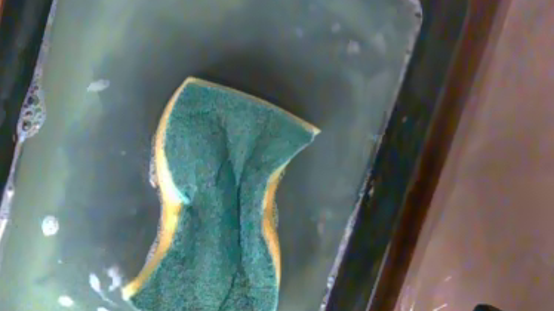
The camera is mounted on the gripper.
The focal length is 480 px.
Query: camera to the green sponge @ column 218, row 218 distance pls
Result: 21.6 cm
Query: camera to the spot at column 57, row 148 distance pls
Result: 23.1 cm
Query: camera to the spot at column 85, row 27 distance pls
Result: 22.8 cm
